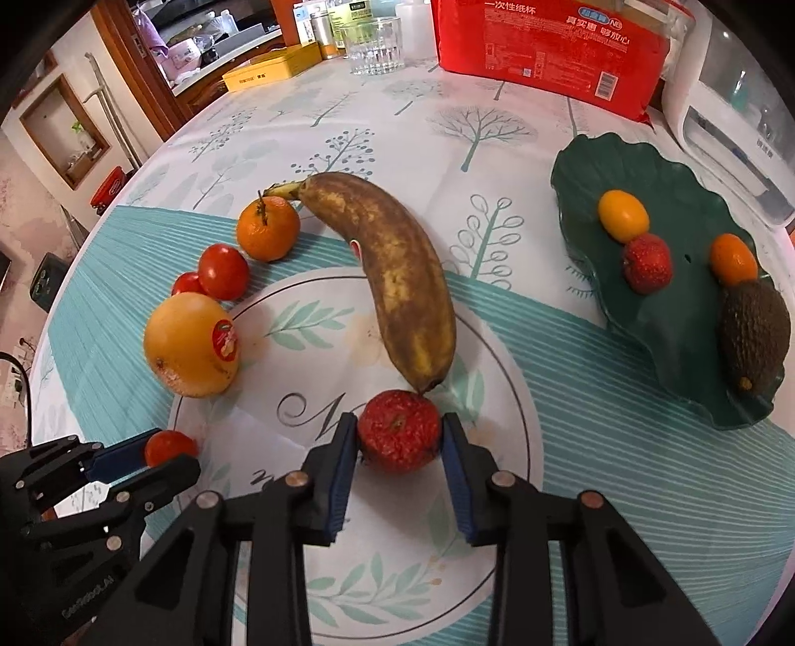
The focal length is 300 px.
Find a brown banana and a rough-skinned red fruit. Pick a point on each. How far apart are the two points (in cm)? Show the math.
Brown banana: pixel (392, 278), depth ~ 11.7 cm
Rough-skinned red fruit: pixel (398, 430), depth ~ 10.3 cm
Difference across the image ~ 5.6 cm
Depth difference = 11.7 - 10.3 = 1.4 cm
Total distance = sqrt(difference across the image**2 + depth difference**2) = sqrt(5.6**2 + 1.4**2) = 5.8 cm
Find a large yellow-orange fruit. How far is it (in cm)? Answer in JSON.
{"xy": [191, 345], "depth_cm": 11.3}
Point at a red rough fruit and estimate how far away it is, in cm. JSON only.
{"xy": [647, 263], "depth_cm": 11.4}
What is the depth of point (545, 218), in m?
0.165
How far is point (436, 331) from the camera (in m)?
0.107
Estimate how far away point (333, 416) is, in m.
0.136
